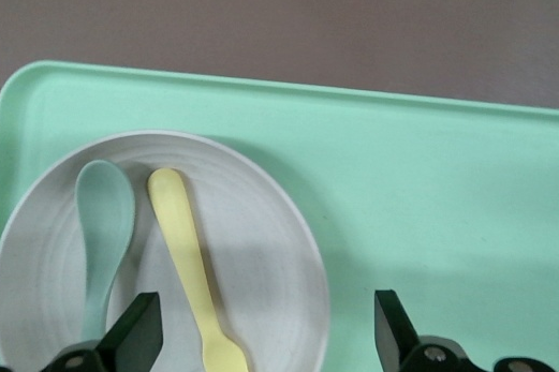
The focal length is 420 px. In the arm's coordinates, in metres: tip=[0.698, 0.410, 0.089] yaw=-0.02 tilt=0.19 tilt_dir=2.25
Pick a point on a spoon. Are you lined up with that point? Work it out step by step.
Spoon: pixel (105, 201)
Spot straight below the gripper: (293, 258)
Offset right in the picture: about -0.105 m
Offset up in the picture: about 0.036 m
Picture right, in the arm's axes = (cos(yaw), sin(yaw)) = (cos(-0.02), sin(-0.02)) = (1.000, -0.020)
Picture up, in the arm's axes = (-sin(yaw), cos(yaw)) = (0.020, 1.000)
Move = offset right * picture right + offset up * picture up = -0.105 * (1.000, -0.020) + 0.036 * (0.020, 1.000) = (-0.104, 0.038) m
Target = tip + move = (0.698, 0.410) + (-0.104, 0.038) = (0.594, 0.448) m
Distance to move = sqrt((-0.104)^2 + 0.038^2) = 0.111 m
Lined up (within 0.02 m)? 0.111 >= 0.02, so no
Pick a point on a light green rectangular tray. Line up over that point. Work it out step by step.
Light green rectangular tray: pixel (487, 211)
Spot straight below the gripper: (293, 258)
Offset right in the picture: about 0.112 m
Offset up in the picture: about 0.026 m
Picture right, in the arm's axes = (cos(yaw), sin(yaw)) = (cos(-0.02), sin(-0.02)) = (1.000, -0.020)
Picture up, in the arm's axes = (-sin(yaw), cos(yaw)) = (0.020, 1.000)
Move = offset right * picture right + offset up * picture up = 0.112 * (1.000, -0.020) + 0.026 * (0.020, 1.000) = (0.113, 0.024) m
Target = tip + move = (0.698, 0.410) + (0.113, 0.024) = (0.811, 0.434) m
Distance to move = sqrt(0.113^2 + 0.024^2) = 0.116 m
Lined up before moving (within 0.02 m)? 0.116 >= 0.02, so no
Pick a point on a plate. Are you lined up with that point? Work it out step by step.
Plate: pixel (263, 257)
Spot straight below the gripper: (293, 258)
Offset right in the picture: about -0.019 m
Offset up in the picture: about 0.000 m
Picture right, in the arm's axes = (cos(yaw), sin(yaw)) = (cos(-0.02), sin(-0.02)) = (1.000, -0.020)
Picture up, in the arm's axes = (-sin(yaw), cos(yaw)) = (0.020, 1.000)
Move = offset right * picture right + offset up * picture up = -0.019 * (1.000, -0.020) + 0.000 * (0.020, 1.000) = (-0.019, 0.000) m
Target = tip + move = (0.698, 0.410) + (-0.019, 0.000) = (0.679, 0.410) m
Distance to move = sqrt((-0.019)^2 + 0.000^2) = 0.019 m
Lined up (within 0.02 m)? 0.019 < 0.02, so yes
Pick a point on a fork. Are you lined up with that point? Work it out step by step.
Fork: pixel (224, 361)
Spot straight below the gripper: (293, 258)
Offset right in the picture: about -0.041 m
Offset up in the picture: about -0.060 m
Picture right, in the arm's axes = (cos(yaw), sin(yaw)) = (cos(-0.02), sin(-0.02)) = (1.000, -0.020)
Picture up, in the arm's axes = (-sin(yaw), cos(yaw)) = (0.020, 1.000)
Move = offset right * picture right + offset up * picture up = -0.041 * (1.000, -0.020) + (-0.060) * (0.020, 1.000) = (-0.042, -0.059) m
Target = tip + move = (0.698, 0.410) + (-0.042, -0.059) = (0.656, 0.351) m
Distance to move = sqrt((-0.042)^2 + (-0.059)^2) = 0.072 m
Lined up (within 0.02 m)? 0.072 >= 0.02, so no
